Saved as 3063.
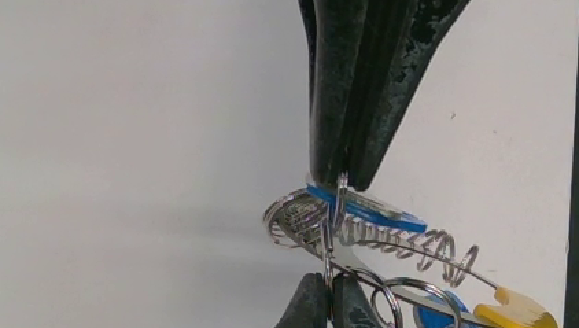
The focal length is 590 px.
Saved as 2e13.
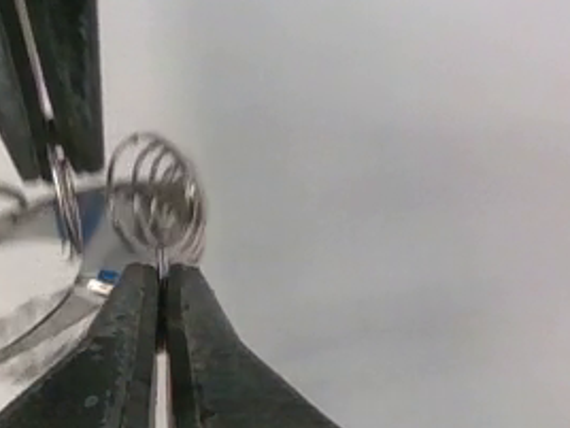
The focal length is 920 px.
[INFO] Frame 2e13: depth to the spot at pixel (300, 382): 386 millimeters
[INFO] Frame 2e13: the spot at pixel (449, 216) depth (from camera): 437 millimeters
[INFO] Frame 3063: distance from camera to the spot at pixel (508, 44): 347 millimeters
